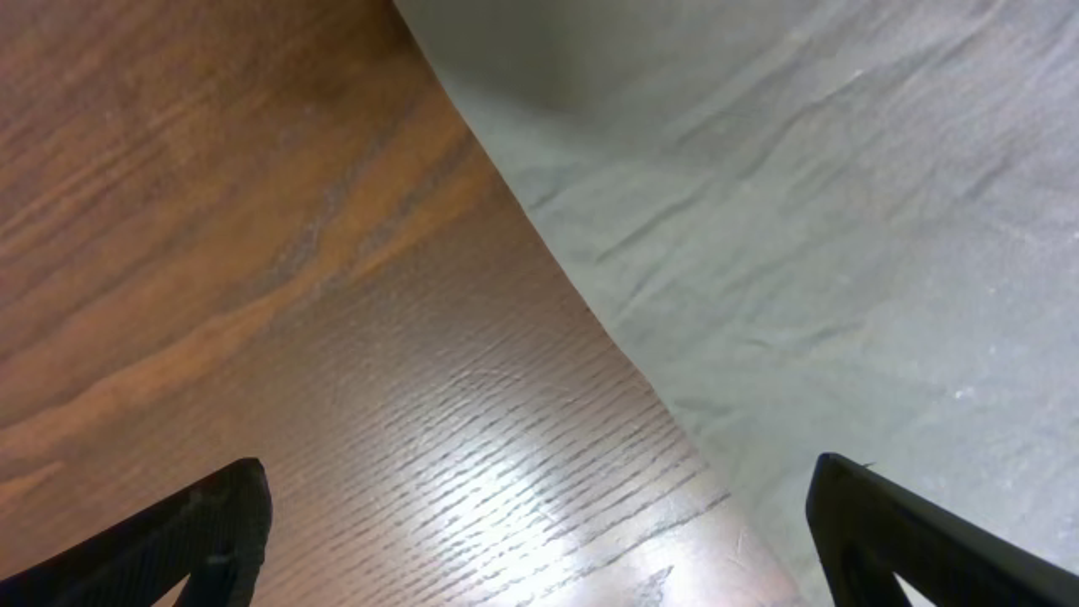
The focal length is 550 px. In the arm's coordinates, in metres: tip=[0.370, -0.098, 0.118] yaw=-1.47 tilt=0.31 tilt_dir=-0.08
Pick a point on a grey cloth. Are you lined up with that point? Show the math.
Grey cloth: pixel (788, 162)
Spot straight below the gripper: (518, 350)
Error right in the picture: about 0.094 m
Error up in the picture: about 0.072 m
Picture right, in the arm's axes = (cos(yaw), sin(yaw)) = (cos(-1.47), sin(-1.47)) = (0.101, -0.995)
Picture up, in the arm's axes = (-sin(yaw), cos(yaw)) = (0.995, 0.101)
Move = error right * picture right + error up * picture up = 0.094 * (0.101, -0.995) + 0.072 * (0.995, 0.101) = (0.081, -0.086) m
New position = tip + move = (0.370, -0.098) + (0.081, -0.086) = (0.451, -0.184) m
Length of the move = sqrt(0.081^2 + (-0.086)^2) = 0.118 m
Lined up (within 0.02 m)? 0.118 >= 0.02, so no
